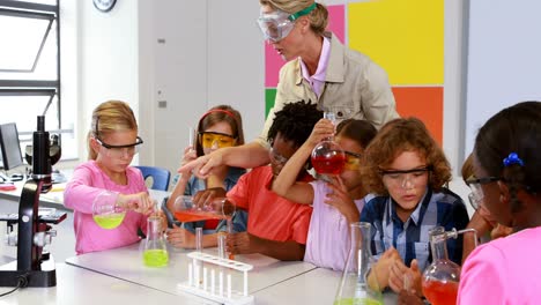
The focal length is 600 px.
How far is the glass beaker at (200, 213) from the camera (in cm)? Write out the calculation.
Opposite edges: (173, 209), (234, 210)
Physical span ~ 23.2 cm
Apparent span = sqrt((234 - 173)**2 + (210 - 209)**2) = 61 px
Distance = focal length * physical span / apparent span = 600 * 23.2 / 61 = 228.2 cm
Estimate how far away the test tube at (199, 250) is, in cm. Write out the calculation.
Opposite edges: (199, 227), (199, 285)
Physical span ~ 19.8 cm
Apparent span = 285 - 227 = 58 px
Distance = focal length * physical span / apparent span = 600 * 19.8 / 58 = 204.8 cm
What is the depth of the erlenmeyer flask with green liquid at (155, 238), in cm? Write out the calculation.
Opposite edges: (155, 214), (154, 267)
Physical span ~ 19.9 cm
Apparent span = sqrt((155 - 154)**2 + (267 - 214)**2) = 53 px
Distance = focal length * physical span / apparent span = 600 * 19.9 / 53 = 225.3 cm
